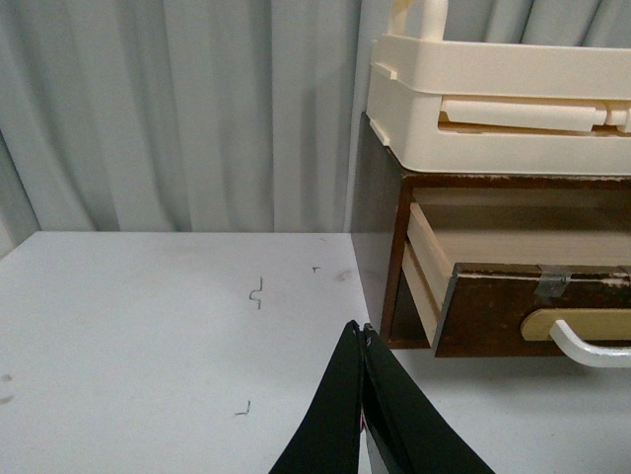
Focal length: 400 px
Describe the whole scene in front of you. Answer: A small wooden cabinet with a drawer pulled open stands on the right of a pale surface, with a cream-coloured plastic item on top of it. Pale grey drapes hang behind, and the dark tips of your gripper reach in from the bottom. The rest of the surface is mostly bare apart from a few small marks.
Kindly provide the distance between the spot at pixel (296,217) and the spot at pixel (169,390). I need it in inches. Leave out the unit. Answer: 13.7
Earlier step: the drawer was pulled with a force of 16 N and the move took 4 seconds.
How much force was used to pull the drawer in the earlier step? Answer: The drawer was pulled with a force of 16 N.
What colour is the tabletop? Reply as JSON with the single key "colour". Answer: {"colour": "white"}
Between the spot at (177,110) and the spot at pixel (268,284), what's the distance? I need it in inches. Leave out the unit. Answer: 11.1
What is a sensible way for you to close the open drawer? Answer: Push its front gently and evenly.
